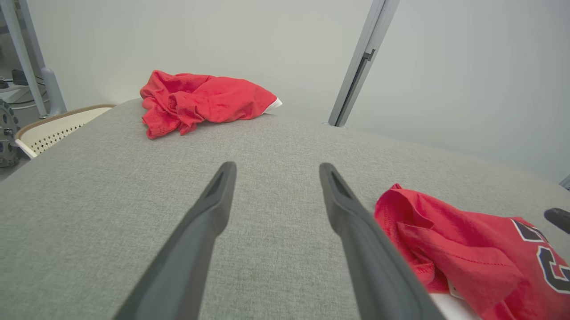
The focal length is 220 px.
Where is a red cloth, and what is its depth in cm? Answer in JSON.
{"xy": [189, 98], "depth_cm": 34.8}
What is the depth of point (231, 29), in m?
0.63
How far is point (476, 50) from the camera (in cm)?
62.9
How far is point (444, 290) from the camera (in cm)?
19.7
